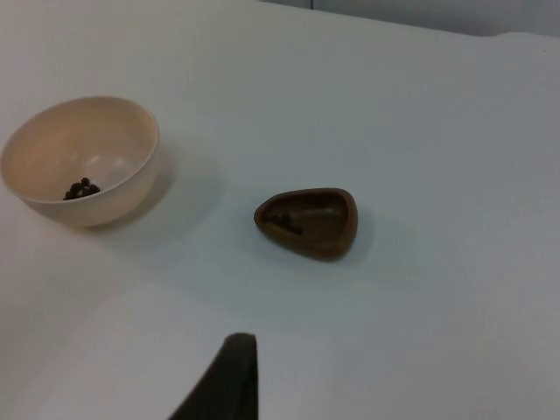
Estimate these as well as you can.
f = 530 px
what depth is the cup at
Answer: That's 50.0 cm.
what depth is the bowl at
Answer: That's 56.0 cm.
Roughly how long would you say the cup is?
Answer: I'd guess 9.2 cm.
How far is the cup near (309, 220) from the bowl near (80, 144)?
Answer: About 25.5 cm, straight-line.
